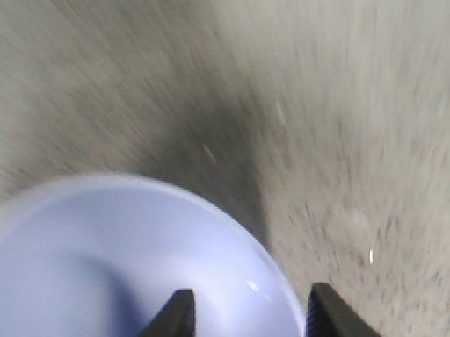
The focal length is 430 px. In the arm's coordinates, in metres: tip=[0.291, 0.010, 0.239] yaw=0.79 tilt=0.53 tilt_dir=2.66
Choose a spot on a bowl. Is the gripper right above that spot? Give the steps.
Bowl: at (129, 308)
Where the gripper would land: (279, 301)
Gap right in the picture ≈ -0.088 m
Gap up in the picture ≈ -0.007 m
Picture right, in the arm's axes = (cos(yaw), sin(yaw)) = (cos(0.79), sin(0.79)) = (0.704, 0.710)
Picture up, in the arm's axes = (-sin(yaw), cos(yaw)) = (-0.710, 0.704)
Move = gap right * picture right + gap up * picture up = -0.088 * (0.704, 0.710) + (-0.007) * (-0.710, 0.704) = (-0.057, -0.067) m
Goal = tip + move = (0.291, 0.010) + (-0.057, -0.067) = (0.234, -0.057) m
Length of the move = sqrt((-0.057)^2 + (-0.067)^2) = 0.088 m
Lined up (within 0.02 m)? 0.088 >= 0.02, so no
